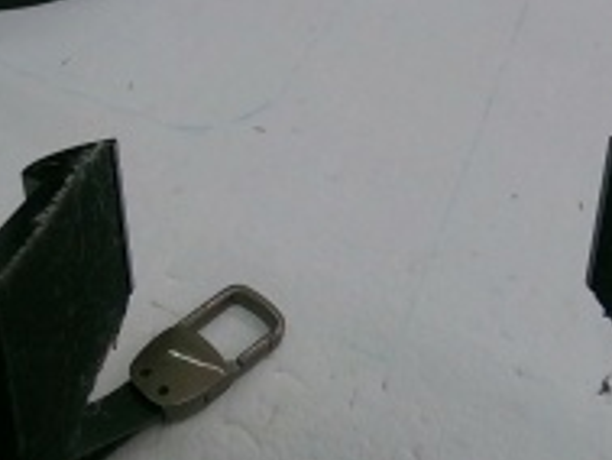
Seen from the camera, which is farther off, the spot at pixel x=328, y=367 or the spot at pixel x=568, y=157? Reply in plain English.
I'd go with the spot at pixel x=568, y=157.
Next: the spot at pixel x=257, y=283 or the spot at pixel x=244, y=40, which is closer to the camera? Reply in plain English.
Should be the spot at pixel x=257, y=283.
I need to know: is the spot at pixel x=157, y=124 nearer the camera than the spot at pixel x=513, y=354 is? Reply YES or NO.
NO
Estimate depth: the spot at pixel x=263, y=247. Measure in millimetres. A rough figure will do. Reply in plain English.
That's 206 millimeters.
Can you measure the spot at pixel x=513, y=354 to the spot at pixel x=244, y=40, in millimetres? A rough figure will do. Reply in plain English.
About 156 millimeters.
